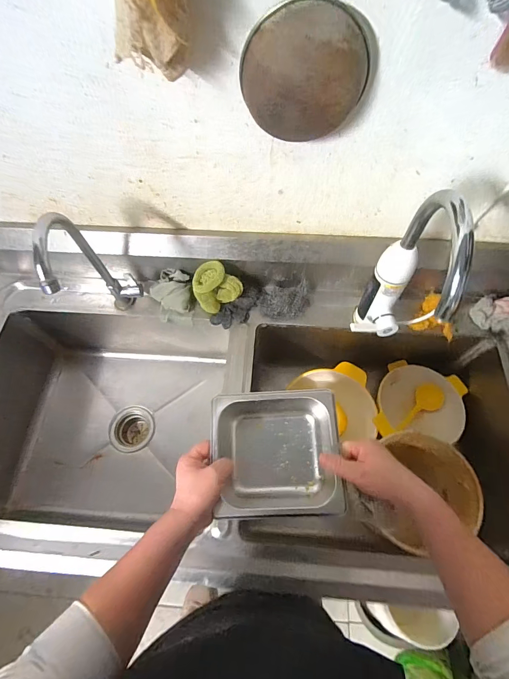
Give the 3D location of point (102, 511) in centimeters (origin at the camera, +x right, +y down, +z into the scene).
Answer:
(-35.3, 40.1, 79.1)

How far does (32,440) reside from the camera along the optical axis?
832 millimetres

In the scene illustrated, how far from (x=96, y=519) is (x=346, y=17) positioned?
986 mm

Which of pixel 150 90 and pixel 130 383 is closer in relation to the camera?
pixel 150 90

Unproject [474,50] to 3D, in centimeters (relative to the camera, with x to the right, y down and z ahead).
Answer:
(25.4, -33.3, 39.2)

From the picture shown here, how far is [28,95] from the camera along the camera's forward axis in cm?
47.5

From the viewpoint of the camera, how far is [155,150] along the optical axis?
53.3 cm

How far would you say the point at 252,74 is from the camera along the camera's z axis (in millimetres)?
402

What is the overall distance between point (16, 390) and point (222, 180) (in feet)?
2.203

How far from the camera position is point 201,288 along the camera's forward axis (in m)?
0.703

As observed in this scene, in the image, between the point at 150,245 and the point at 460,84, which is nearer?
the point at 460,84

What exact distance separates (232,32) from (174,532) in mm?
581

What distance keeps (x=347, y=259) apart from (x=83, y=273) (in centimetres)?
61.4

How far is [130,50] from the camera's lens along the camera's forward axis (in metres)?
0.364

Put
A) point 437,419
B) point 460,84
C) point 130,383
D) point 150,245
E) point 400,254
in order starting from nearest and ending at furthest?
point 460,84 < point 400,254 < point 150,245 < point 437,419 < point 130,383

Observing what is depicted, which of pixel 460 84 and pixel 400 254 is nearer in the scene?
pixel 460 84

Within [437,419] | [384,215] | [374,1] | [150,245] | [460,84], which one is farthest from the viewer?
[437,419]

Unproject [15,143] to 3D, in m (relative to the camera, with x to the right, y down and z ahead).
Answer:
(-0.384, -0.315, 0.547)

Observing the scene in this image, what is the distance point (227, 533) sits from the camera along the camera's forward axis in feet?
1.861

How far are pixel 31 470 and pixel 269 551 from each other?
605mm

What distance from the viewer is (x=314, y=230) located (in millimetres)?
649

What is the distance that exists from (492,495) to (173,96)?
901 millimetres

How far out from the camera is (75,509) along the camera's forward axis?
0.785 metres
